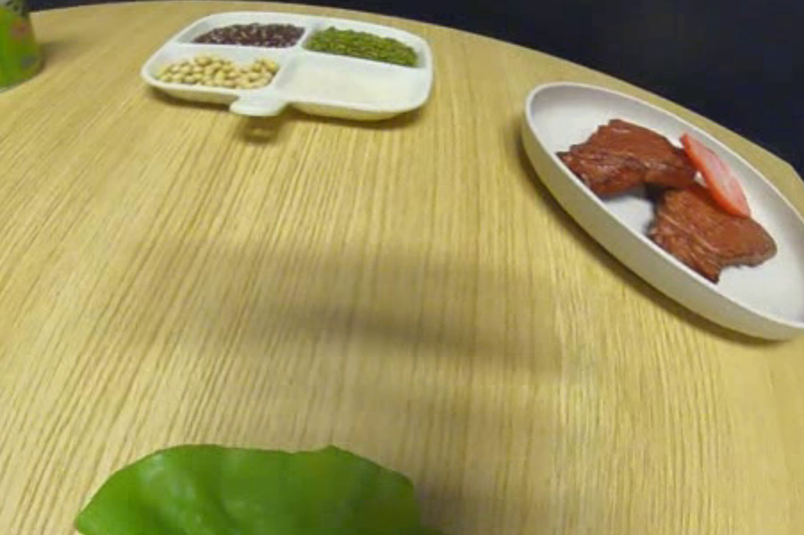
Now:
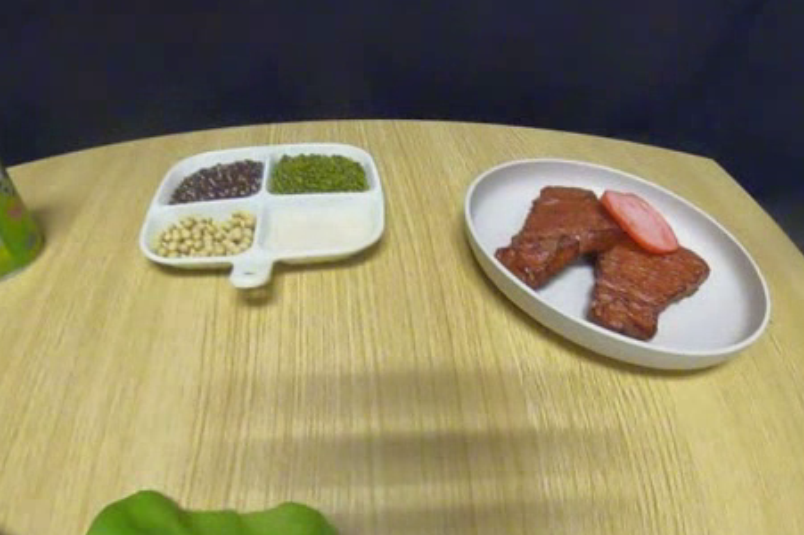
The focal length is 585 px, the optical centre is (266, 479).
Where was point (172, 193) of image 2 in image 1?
[195, 36]
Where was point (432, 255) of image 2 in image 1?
[474, 142]
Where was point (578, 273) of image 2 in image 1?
[635, 203]
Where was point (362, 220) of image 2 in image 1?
[402, 89]
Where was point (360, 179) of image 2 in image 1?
[410, 59]
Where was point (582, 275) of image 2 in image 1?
[639, 206]
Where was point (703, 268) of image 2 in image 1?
[770, 245]
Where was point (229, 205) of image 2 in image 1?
[254, 52]
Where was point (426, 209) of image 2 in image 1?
[478, 102]
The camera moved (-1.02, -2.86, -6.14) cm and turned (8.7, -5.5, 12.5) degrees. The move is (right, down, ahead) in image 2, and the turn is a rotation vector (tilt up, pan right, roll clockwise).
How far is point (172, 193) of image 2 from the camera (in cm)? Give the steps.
Match in image 1: (195, 36)
Lens distortion: too large to triangulate
Estimated depth ≈ 39.1 cm
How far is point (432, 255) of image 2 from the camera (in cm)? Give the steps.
Match in image 1: (474, 142)
Lens distortion: too large to triangulate
Estimated depth ≈ 32.7 cm
